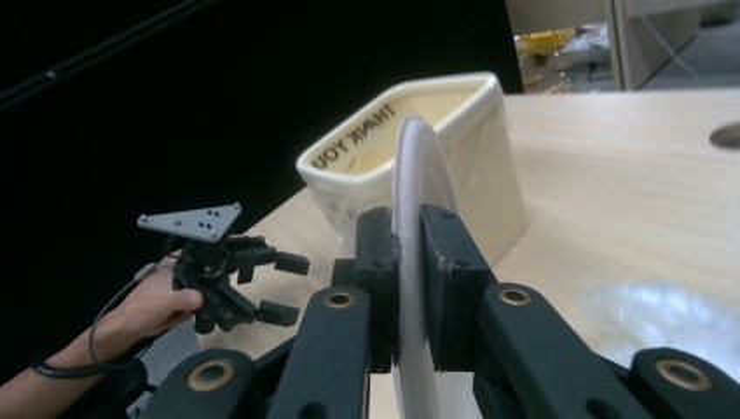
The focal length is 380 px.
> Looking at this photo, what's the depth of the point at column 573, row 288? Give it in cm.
Roughly 29.9 cm.
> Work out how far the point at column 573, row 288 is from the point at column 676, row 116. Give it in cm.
25.6 cm or so.
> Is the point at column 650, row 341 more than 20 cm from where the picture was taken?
Yep
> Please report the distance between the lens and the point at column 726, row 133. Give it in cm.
36.1 cm.
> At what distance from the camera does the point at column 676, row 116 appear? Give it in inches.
About 15.9 in.
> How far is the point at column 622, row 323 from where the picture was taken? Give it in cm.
Approximately 26.2 cm.
